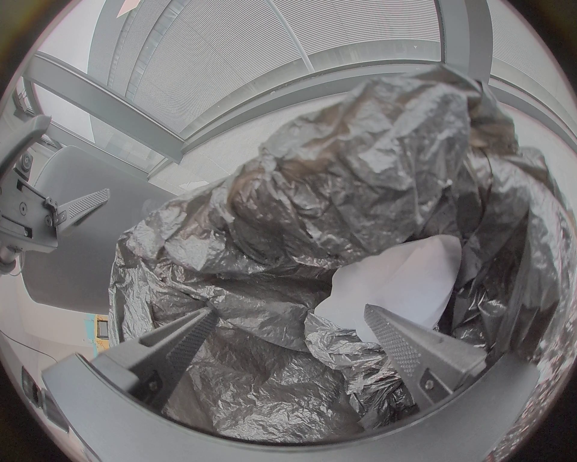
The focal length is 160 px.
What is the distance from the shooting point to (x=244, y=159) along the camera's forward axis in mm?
498

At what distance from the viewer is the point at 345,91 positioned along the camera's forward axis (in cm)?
36.0
